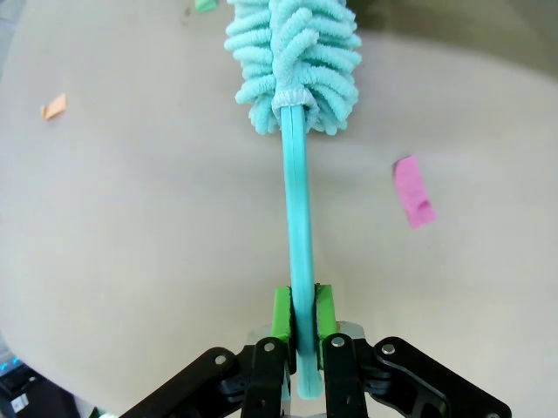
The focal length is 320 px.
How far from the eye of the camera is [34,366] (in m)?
0.310

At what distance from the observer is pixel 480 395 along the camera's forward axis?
2.66 inches

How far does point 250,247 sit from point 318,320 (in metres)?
0.123

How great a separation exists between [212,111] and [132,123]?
78 millimetres

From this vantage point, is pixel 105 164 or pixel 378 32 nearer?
pixel 378 32

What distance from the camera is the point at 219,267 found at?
24.3 centimetres

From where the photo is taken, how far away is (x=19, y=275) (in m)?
0.295

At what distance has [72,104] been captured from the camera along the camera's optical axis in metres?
0.259

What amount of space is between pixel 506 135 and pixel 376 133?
0.108 m

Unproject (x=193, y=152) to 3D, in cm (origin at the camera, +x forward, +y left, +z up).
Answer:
(23.9, 7.0, 4.9)

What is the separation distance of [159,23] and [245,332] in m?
0.282

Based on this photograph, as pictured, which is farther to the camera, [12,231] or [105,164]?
[12,231]

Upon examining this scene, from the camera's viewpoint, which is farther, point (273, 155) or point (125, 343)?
point (125, 343)

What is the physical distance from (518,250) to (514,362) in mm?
107

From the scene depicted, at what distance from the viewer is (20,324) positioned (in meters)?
0.306

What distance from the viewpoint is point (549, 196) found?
193 mm

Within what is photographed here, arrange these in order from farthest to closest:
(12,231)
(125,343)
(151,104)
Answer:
(12,231), (125,343), (151,104)

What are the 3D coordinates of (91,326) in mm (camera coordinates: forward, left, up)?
(276, 201, -118)

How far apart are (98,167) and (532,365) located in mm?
446

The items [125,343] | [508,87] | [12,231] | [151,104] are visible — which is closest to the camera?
[508,87]

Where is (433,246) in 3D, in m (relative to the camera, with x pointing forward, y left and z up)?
(0.214, -0.110, -0.023)

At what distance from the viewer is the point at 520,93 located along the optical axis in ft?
0.624

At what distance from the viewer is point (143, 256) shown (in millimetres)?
255
